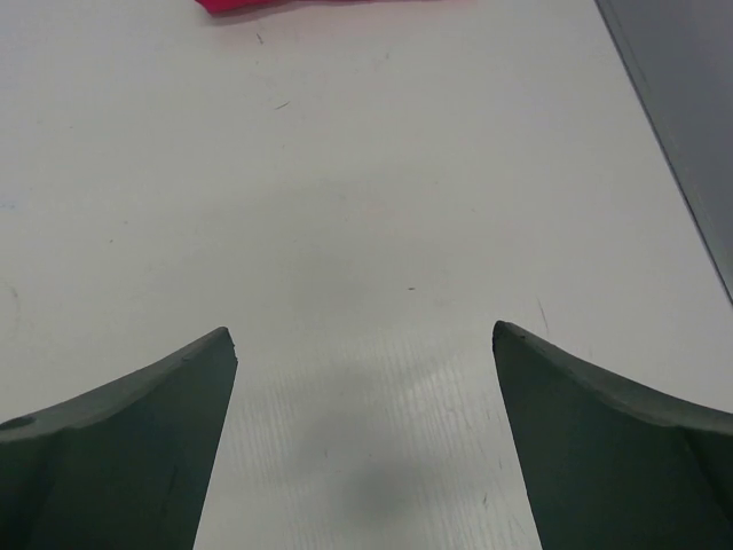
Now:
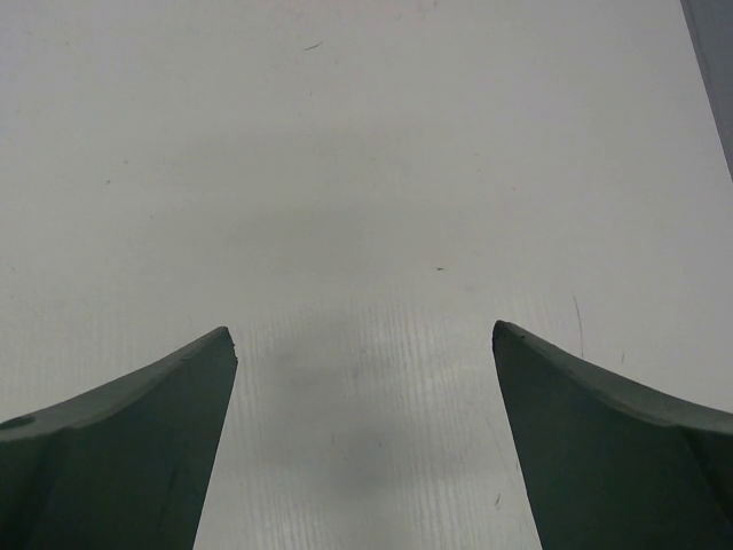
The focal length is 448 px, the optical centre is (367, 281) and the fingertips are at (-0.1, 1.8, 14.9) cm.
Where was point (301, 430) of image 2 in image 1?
[295, 447]
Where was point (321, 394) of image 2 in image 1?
[311, 413]
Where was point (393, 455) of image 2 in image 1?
[383, 464]
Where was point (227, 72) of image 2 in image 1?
[209, 136]
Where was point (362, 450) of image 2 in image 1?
[353, 462]
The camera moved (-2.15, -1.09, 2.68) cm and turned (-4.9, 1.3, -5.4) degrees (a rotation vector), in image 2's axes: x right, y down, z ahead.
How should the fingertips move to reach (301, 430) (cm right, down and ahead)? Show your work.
Match in image 1: (295, 447)
Lens distortion: small
With the camera's turn undone = (295, 447) rotated by (4.9, -1.3, 5.4) degrees = (273, 398)
Parallax in y = 398 - 430 = -32 px
Pixels from centre = 398 - 281 = 117 px
Depth = (focal length * move down - pixels from centre * move ahead) / parallax = (448 * (-1.09) - 117 * 2.68) / (-32) = (-488.32 - 313.56) / (-32) = -801.88 / (-32) = 25.1 cm
Right of the camera = (x - centre x) * depth / focal length = (301 - 367) * 25.1 / 448 = -3.7 cm
Down from the camera = (y - centre y) * depth / focal length = (430 - 281) * 25.1 / 448 = 8.3 cm
Offset = (right, down, depth) - fingertips = (-3.7, 8.3, 25.1) - (-0.1, 1.8, 14.9) = (-3.6, 6.5, 10.2) cm
Would closing now pinch that exact spot? no
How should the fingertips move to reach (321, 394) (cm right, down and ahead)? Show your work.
Match in image 1: (311, 413)
Lens distortion: small
With the camera's turn undone = (311, 413) rotated by (4.9, -1.3, 5.4) degrees = (292, 367)
Parallax in x = 292 - 321 = -29 px
Pixels from centre = 292 - 367 = -75 px
Depth = (focal length * move right - pixels from centre * move ahead) / parallax = (448 * (-2.15) - (-75) * 2.68) / (-29) = (-963.2 - (-201)) / (-29) = -762.2 / (-29) = 26.3 cm
Right of the camera = (x - centre x) * depth / focal length = (321 - 367) * 26.3 / 448 = -2.7 cm
Down from the camera = (y - centre y) * depth / focal length = (394 - 281) * 26.3 / 448 = 6.6 cm
Offset = (right, down, depth) - fingertips = (-2.7, 6.6, 26.3) - (-0.1, 1.8, 14.9) = (-2.6, 4.8, 11.4) cm
Would closing now pinch that exact spot? no
